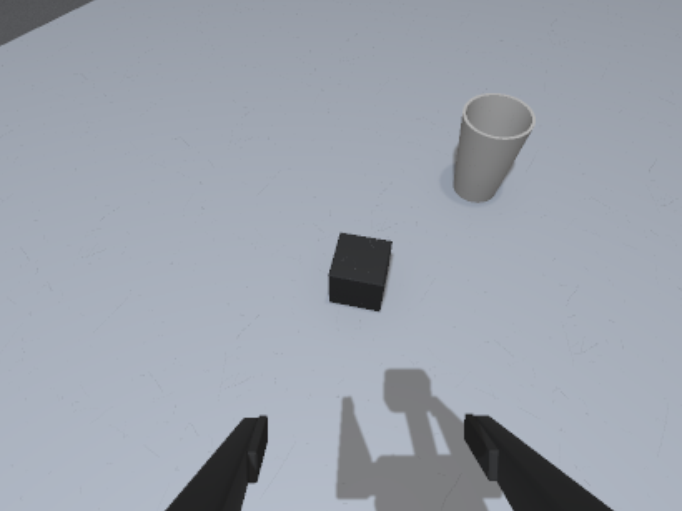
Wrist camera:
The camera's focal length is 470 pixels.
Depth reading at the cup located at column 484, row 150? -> Roughly 43.5 centimetres.
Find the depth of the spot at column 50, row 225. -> The spot at column 50, row 225 sits about 48.5 centimetres away.
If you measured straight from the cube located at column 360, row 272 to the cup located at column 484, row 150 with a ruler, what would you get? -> Straight line: 16.5 centimetres.
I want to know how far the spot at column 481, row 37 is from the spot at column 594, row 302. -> About 43.2 centimetres apart.
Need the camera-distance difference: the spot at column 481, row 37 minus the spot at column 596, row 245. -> The gap is 20.9 centimetres.
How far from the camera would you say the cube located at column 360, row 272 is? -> I'd say 39.5 centimetres.
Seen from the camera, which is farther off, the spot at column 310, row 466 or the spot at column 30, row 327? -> The more distant is the spot at column 30, row 327.
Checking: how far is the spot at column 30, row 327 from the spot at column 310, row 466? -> Approximately 28.4 centimetres.
